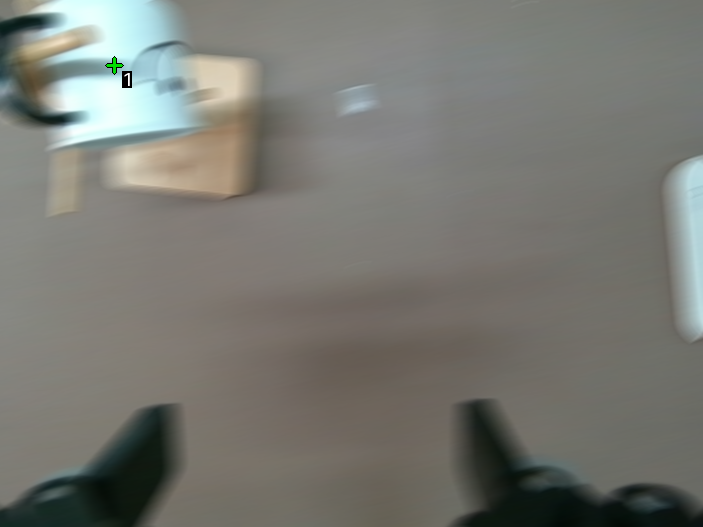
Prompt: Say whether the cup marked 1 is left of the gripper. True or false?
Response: true

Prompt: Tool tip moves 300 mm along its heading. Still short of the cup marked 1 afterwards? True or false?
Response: false

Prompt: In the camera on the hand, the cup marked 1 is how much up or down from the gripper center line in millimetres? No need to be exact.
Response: 151 up

